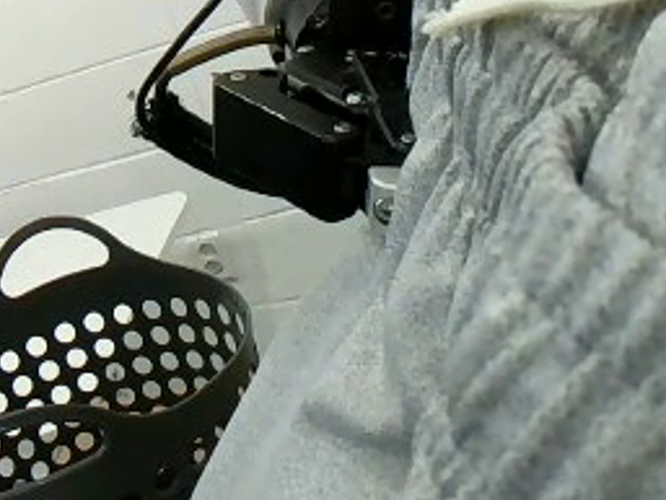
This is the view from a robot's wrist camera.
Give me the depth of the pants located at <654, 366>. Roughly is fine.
It's roughly 0.08 meters from the lens.
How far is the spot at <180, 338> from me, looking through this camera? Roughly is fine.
Close to 0.64 meters.
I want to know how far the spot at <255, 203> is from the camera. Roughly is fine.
About 1.78 meters.
